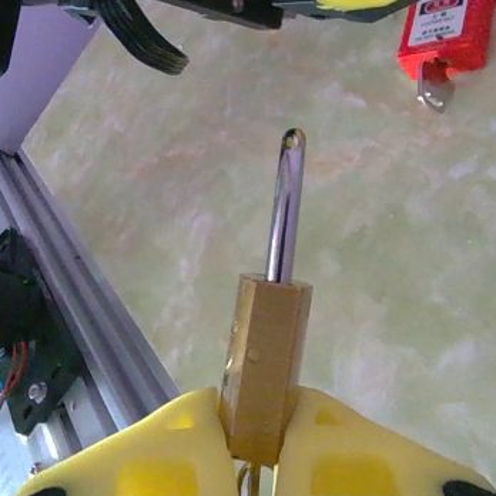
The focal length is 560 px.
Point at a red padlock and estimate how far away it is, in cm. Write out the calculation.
Position in the image: (449, 23)
Opposite edges: (404, 32), (487, 46)
Size in pixels = √((487 - 404)² + (46 - 32)²) = 84 px
True size ≈ 4.1 cm
Distance from the camera = focal length · true size / size in pixels = 560 · 4.1 / 84 = 27.3 cm
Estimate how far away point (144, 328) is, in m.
0.35
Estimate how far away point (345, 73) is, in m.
0.33
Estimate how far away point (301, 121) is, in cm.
33.9
